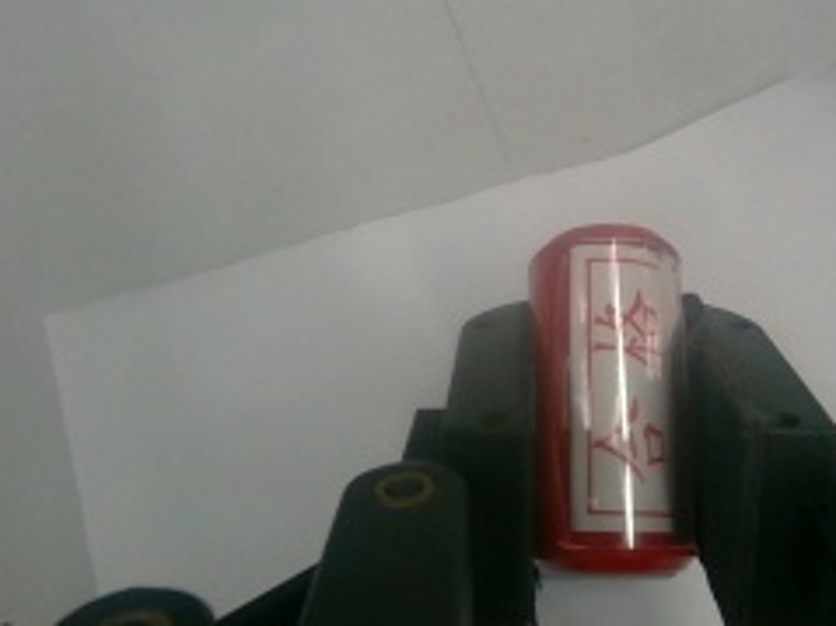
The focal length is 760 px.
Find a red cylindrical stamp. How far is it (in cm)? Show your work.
Position in the image: (603, 271)
Edge pixels: (603, 225), (616, 571)
Apparent span = √((616 - 603)² + (571 - 225)²) = 346 px
Real span ≈ 4.2 cm
Depth = focal length × real span / apparent span = 760 × 4.2 / 346 = 9.2 cm
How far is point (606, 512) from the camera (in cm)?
8.5
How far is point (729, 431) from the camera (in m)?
0.079
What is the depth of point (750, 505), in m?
0.074
